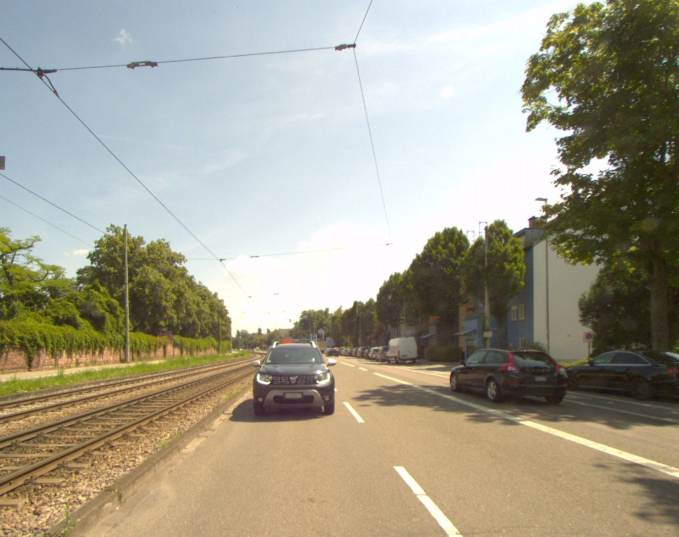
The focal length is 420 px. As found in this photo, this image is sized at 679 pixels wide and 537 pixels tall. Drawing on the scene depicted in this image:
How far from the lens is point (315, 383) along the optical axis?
27.3 feet

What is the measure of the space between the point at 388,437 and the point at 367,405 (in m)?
3.81

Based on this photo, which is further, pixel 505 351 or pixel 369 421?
pixel 505 351

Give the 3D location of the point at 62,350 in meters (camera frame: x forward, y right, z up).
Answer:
(23.16, -16.65, -4.79)

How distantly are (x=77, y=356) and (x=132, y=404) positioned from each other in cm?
1874

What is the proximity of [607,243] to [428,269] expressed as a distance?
2653 cm

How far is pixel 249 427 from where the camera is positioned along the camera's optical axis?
26.6ft

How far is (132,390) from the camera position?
14.0m

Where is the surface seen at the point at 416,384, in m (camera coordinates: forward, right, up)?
(16.50, 3.03, -4.65)

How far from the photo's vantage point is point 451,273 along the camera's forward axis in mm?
41647

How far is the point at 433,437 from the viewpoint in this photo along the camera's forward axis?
6.95 meters

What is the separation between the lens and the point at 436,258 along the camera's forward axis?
4251 centimetres

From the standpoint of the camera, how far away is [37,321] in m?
23.0

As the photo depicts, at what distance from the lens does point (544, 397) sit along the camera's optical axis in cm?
885

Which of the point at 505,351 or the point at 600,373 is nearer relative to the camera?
the point at 600,373

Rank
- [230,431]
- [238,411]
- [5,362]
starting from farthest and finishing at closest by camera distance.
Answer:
[5,362] > [238,411] > [230,431]

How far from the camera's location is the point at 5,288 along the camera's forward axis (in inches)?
1487

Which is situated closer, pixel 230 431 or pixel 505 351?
pixel 230 431

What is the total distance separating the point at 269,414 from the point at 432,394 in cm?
657

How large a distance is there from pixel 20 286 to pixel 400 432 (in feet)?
141

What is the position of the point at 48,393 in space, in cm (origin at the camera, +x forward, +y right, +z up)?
(1263, -978, -409)

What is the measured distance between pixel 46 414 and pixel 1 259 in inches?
1571

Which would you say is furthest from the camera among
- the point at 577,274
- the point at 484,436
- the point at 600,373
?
the point at 577,274
